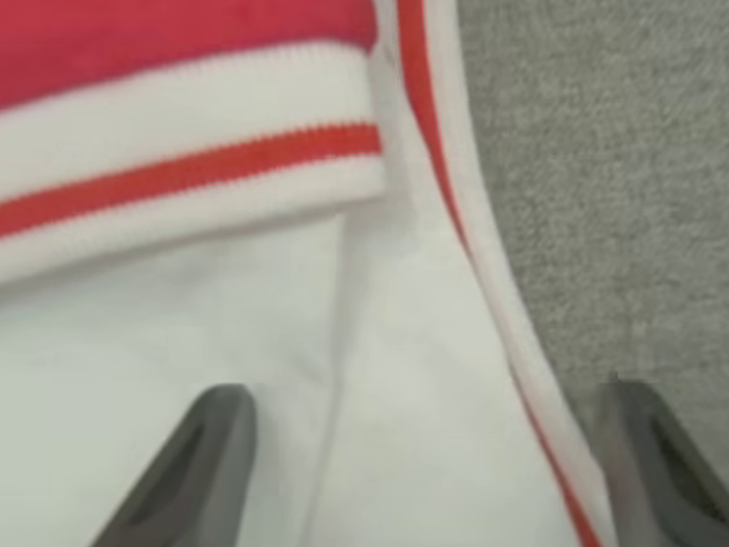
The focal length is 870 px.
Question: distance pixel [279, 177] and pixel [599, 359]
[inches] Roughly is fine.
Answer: About 2 inches.

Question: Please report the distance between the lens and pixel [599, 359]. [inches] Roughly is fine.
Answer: About 4 inches.

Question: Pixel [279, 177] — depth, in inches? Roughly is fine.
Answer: About 4 inches.

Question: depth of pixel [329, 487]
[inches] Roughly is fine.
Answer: About 4 inches.

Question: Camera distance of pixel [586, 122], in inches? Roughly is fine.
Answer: About 4 inches.

